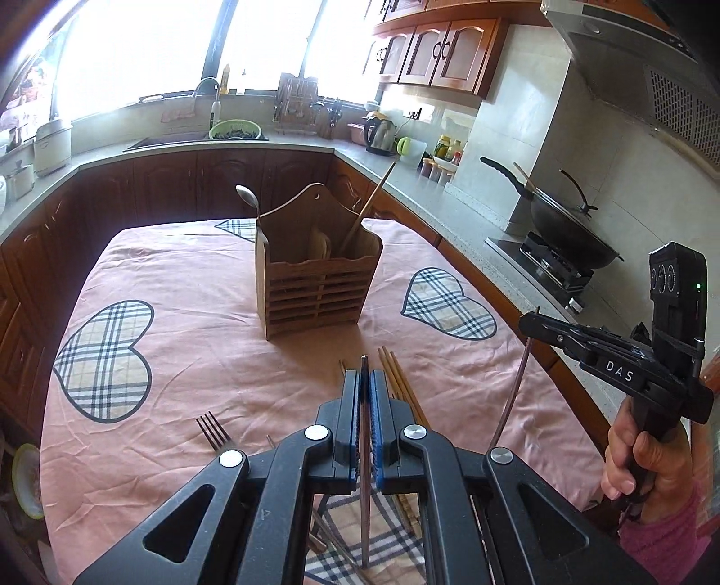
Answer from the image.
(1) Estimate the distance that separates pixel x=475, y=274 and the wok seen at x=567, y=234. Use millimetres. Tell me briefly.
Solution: Just about 309 millimetres.
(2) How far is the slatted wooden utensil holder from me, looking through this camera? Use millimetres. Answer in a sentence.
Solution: It's 391 millimetres away.
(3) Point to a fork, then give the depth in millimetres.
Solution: x=214, y=430, 270 millimetres
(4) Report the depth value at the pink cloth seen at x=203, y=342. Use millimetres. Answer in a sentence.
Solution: It's roughly 353 millimetres from the lens.
